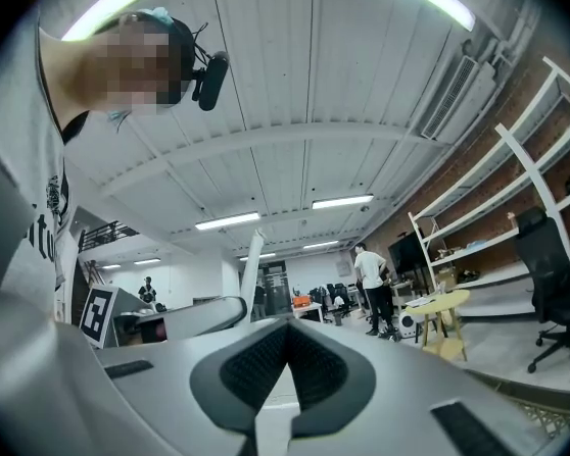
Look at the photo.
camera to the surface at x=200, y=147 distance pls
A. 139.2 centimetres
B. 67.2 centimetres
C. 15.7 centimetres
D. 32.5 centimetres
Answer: A. 139.2 centimetres
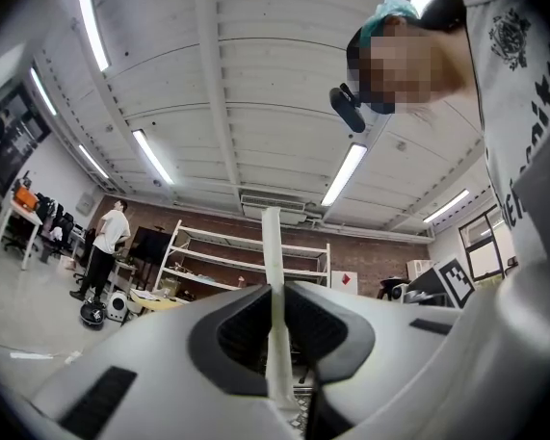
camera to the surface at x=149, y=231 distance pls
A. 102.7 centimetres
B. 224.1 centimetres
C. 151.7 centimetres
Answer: B. 224.1 centimetres
